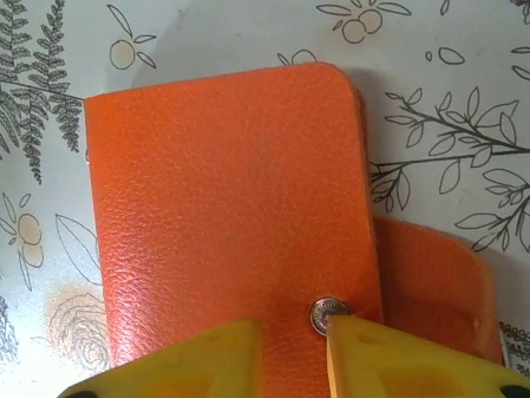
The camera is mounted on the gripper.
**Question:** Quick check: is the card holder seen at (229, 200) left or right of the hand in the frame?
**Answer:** Left.

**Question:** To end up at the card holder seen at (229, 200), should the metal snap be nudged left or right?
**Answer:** Left.

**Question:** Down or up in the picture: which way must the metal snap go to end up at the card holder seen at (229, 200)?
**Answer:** Up.

